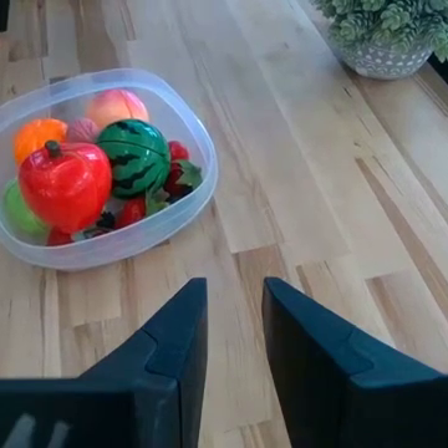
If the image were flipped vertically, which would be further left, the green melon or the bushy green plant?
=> the green melon
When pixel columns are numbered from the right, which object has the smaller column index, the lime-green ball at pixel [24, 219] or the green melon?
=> the green melon
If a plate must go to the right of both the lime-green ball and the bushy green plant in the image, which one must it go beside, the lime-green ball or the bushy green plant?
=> the bushy green plant
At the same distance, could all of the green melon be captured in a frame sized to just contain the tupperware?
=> yes
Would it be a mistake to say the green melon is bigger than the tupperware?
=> yes
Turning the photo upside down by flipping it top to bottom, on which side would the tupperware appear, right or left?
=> left
